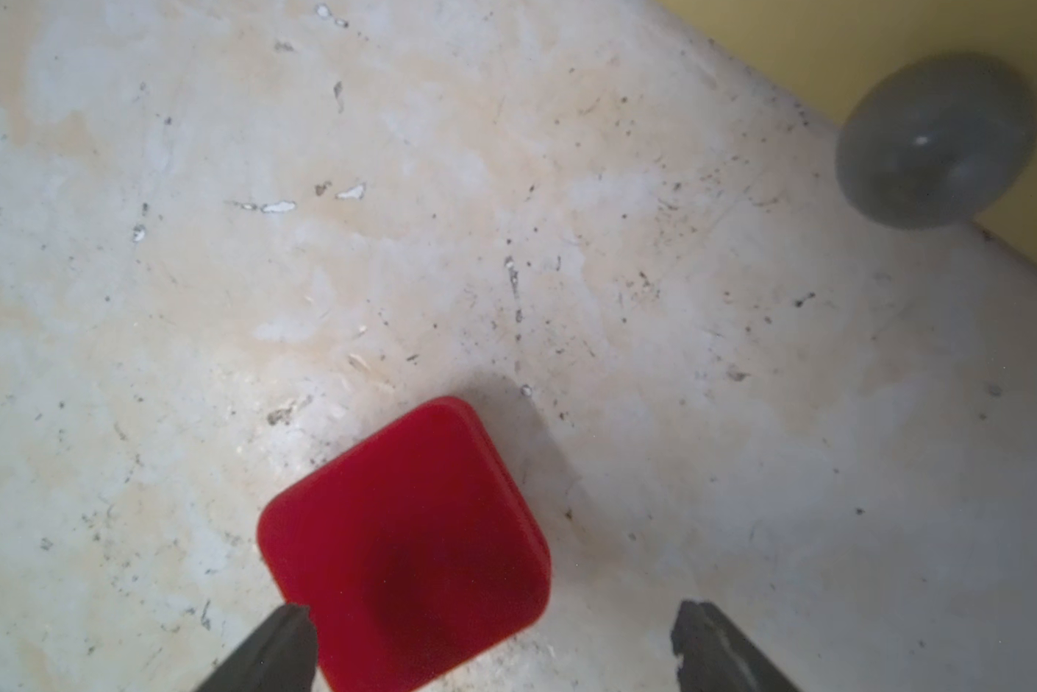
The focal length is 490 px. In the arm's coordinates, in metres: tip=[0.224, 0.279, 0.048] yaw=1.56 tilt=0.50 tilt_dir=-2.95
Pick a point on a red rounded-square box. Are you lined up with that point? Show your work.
Red rounded-square box: pixel (403, 542)
Spot straight below the gripper: (505, 577)
Error right in the picture ≈ -0.023 m
Error up in the picture ≈ 0.006 m
Picture right, in the arm's axes = (cos(yaw), sin(yaw)) = (cos(1.56), sin(1.56)) = (0.011, 1.000)
Picture up, in the arm's axes = (-sin(yaw), cos(yaw)) = (-1.000, 0.011)
Move = error right × picture right + error up × picture up = -0.023 × (0.011, 1.000) + 0.006 × (-1.000, 0.011) = (-0.006, -0.023) m
New position = tip + move = (0.224, 0.279) + (-0.006, -0.023) = (0.218, 0.256) m
Length of the move = √((-0.006)² + (-0.023)²) = 0.024 m
Lined up (within 0.02 m)? 0.024 ≥ 0.02, so no
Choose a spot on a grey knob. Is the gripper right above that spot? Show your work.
Grey knob: pixel (938, 138)
Spot straight below the gripper: (505, 577)
Error right in the picture ≈ 0.073 m
Error up in the picture ≈ 0.079 m
Picture right, in the arm's axes = (cos(yaw), sin(yaw)) = (cos(1.56), sin(1.56)) = (0.011, 1.000)
Picture up, in the arm's axes = (-sin(yaw), cos(yaw)) = (-1.000, 0.011)
Move = error right × picture right + error up × picture up = 0.073 × (0.011, 1.000) + 0.079 × (-1.000, 0.011) = (-0.078, 0.074) m
New position = tip + move = (0.224, 0.279) + (-0.078, 0.074) = (0.146, 0.353) m
Length of the move = √((-0.078)² + 0.074²) = 0.108 m
Lined up (within 0.02 m)? 0.108 ≥ 0.02, so no
